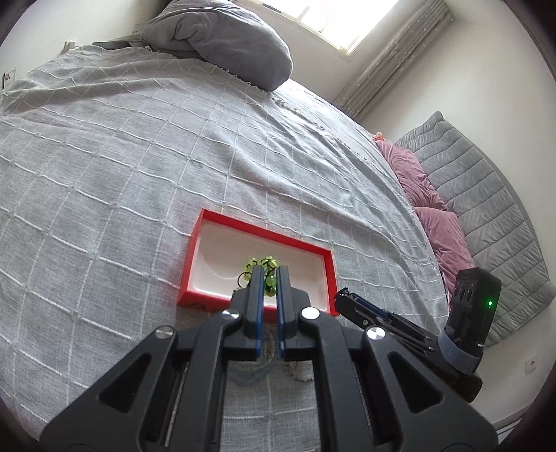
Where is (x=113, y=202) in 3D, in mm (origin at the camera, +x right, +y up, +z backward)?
(-193, 21, -214)

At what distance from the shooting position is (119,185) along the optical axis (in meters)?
0.230

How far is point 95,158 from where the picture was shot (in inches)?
8.78

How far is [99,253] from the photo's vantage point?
0.176 metres

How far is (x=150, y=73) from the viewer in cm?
39.7

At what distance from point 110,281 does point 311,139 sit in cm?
66.1

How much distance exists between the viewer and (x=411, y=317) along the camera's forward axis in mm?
407

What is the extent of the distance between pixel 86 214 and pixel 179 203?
0.129 meters

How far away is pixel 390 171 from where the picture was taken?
111.6 centimetres

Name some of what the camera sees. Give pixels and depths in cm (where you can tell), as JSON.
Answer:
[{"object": "grey quilt", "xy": [493, 222]}, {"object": "grey pillow", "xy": [222, 45], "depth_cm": 53.4}, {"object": "green bead bracelet", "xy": [265, 266]}, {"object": "red box", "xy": [258, 226]}]

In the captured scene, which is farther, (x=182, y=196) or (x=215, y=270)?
(x=182, y=196)

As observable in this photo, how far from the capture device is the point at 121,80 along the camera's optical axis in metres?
0.322

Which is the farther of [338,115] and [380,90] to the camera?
[380,90]

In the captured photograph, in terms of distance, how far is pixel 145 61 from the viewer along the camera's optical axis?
391 mm

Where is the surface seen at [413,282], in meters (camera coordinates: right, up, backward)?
(0.419, -0.185, -0.496)

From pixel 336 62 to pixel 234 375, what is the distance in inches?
106.52

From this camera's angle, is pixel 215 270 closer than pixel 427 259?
Yes

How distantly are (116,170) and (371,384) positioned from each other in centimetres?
33.2
